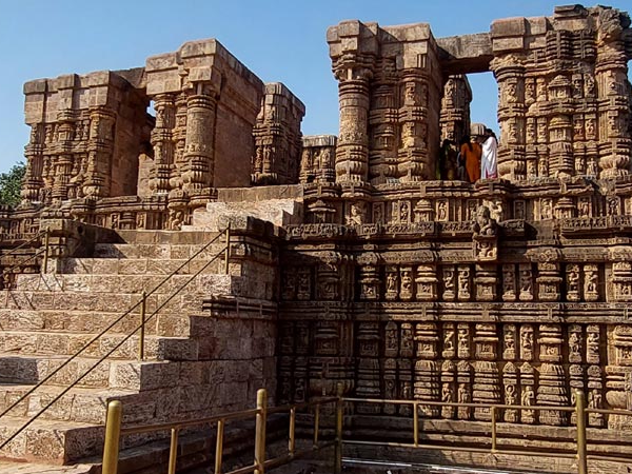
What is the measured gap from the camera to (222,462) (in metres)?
7.40

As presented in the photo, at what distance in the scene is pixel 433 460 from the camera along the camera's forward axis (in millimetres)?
8085

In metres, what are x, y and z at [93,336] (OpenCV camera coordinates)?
(-2.25, 1.05, 7.90)

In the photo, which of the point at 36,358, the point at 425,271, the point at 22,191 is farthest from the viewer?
the point at 22,191

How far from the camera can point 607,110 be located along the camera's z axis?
9.99m

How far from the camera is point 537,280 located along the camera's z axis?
329 inches

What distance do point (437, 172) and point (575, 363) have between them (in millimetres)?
4928

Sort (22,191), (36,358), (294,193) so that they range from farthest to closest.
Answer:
1. (22,191)
2. (294,193)
3. (36,358)

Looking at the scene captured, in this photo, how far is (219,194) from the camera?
39.7 feet

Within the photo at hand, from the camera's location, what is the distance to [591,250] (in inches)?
318

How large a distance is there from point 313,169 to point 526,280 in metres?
13.9

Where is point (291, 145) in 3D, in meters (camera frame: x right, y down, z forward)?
(-0.55, -2.38, 18.46)

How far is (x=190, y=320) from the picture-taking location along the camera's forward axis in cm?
758

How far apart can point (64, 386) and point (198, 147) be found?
6954 mm

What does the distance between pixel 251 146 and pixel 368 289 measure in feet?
21.5

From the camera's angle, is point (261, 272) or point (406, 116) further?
point (406, 116)

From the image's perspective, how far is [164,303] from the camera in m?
7.25

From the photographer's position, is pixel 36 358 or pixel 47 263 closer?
pixel 36 358

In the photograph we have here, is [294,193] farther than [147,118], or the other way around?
[147,118]

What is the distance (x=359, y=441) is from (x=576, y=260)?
3527mm

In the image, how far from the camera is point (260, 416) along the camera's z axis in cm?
626

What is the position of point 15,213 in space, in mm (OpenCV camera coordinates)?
(-5679, -467, 15038)

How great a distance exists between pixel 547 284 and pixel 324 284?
302 centimetres
